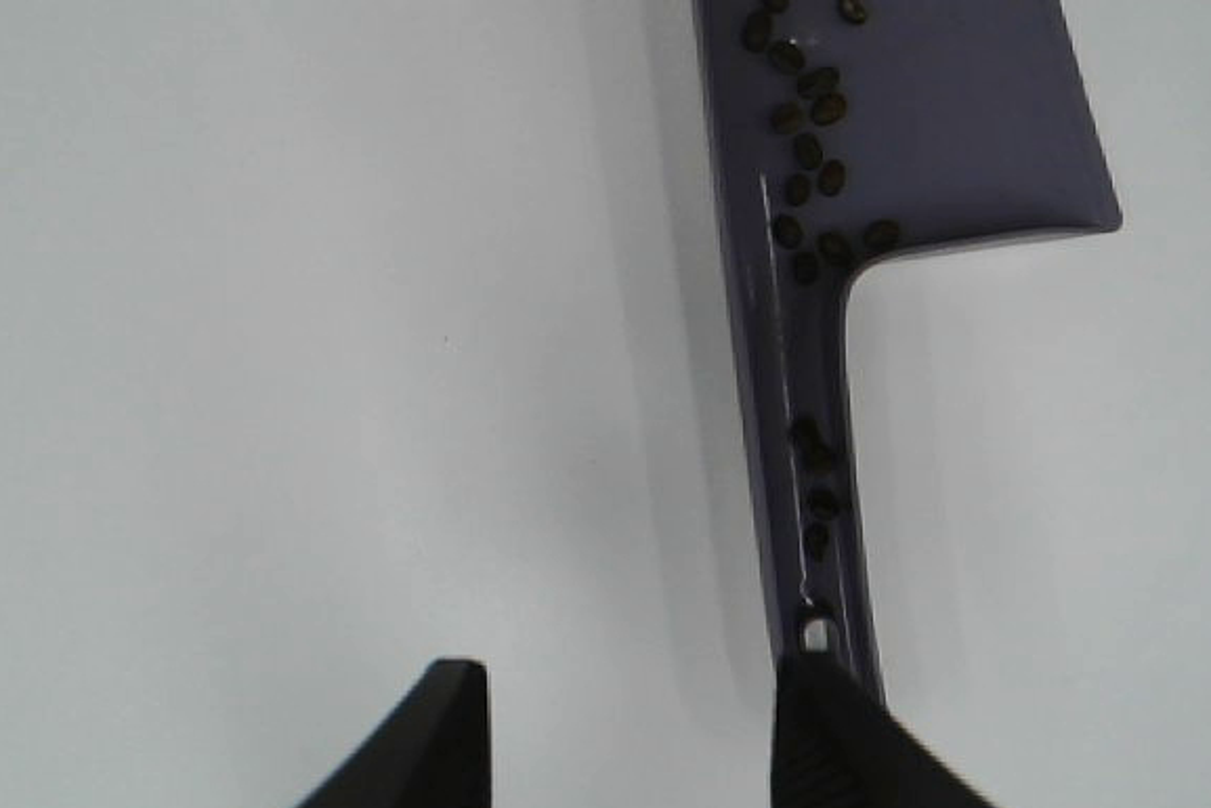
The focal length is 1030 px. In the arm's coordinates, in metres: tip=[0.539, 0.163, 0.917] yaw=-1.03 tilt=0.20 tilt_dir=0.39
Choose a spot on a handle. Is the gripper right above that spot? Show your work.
Handle: at (813, 494)
Going straight down, the gripper lands at: (592, 456)
Error right in the image ≈ 0.068 m
Error up in the image ≈ -0.009 m
Image right, in the arm's axes = (cos(yaw), sin(yaw)) = (cos(-1.03), sin(-1.03)) = (0.515, -0.857)
Image up, in the arm's axes = (-sin(yaw), cos(yaw)) = (0.857, 0.515)
Move = error right × image right + error up × image up = 0.068 × (0.515, -0.857) + (-0.009) × (0.857, 0.515) = (0.027, -0.063) m
Goal = tip + move = (0.539, 0.163) + (0.027, -0.063) = (0.566, 0.100) m
Length of the move = √(0.027² + (-0.063)²) = 0.069 m
Lined up (within 0.02 m)? 0.069 ≥ 0.02, so no
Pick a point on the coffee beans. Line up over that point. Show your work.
Coffee beans: at (809, 147)
Going straight down, the gripper lands at: (592, 456)
Error right in the image ≈ 0.063 m
Error up in the image ≈ 0.094 m
Image right, in the arm's axes = (cos(yaw), sin(yaw)) = (cos(-1.03), sin(-1.03)) = (0.515, -0.857)
Image up, in the arm's axes = (-sin(yaw), cos(yaw)) = (0.857, 0.515)
Move = error right × image right + error up × image up = 0.063 × (0.515, -0.857) + 0.094 × (0.857, 0.515) = (0.113, -0.006) m
Goal = tip + move = (0.539, 0.163) + (0.113, -0.006) = (0.652, 0.157) m
Length of the move = √(0.113² + (-0.006)²) = 0.113 m
Already lined up (within 0.02 m)? 0.113 ≥ 0.02, so no
